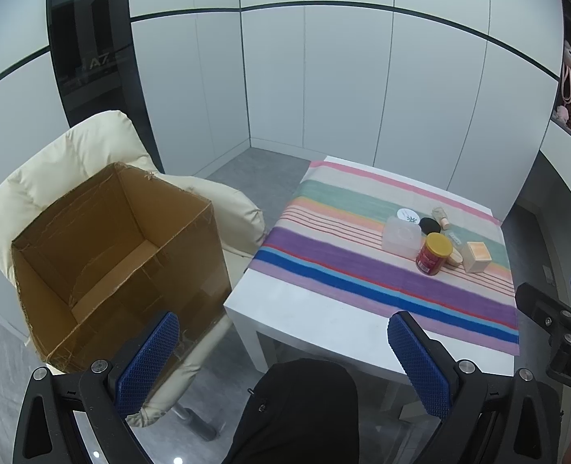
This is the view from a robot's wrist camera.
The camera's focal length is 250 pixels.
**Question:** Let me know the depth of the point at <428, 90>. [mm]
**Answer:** 936 millimeters

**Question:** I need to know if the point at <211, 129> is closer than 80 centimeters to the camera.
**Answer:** no

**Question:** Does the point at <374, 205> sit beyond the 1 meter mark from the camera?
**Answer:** no

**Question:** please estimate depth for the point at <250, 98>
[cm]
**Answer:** 150 centimeters

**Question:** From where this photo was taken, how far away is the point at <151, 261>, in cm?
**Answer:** 23 centimeters

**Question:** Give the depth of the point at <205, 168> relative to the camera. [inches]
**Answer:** 57 inches

